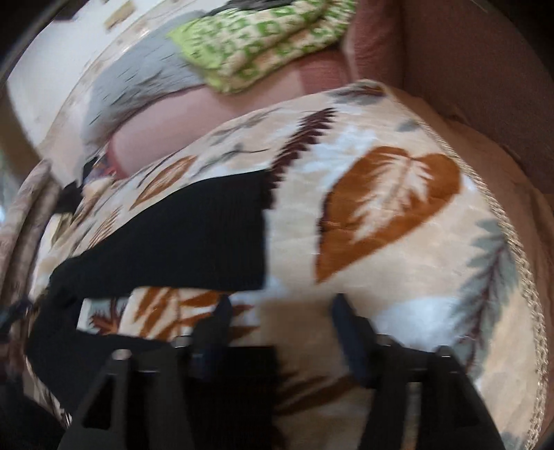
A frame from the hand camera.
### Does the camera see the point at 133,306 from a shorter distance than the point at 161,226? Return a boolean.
True

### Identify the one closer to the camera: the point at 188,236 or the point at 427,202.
The point at 427,202.

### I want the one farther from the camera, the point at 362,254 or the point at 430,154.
The point at 430,154.

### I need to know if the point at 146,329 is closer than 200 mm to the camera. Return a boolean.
True

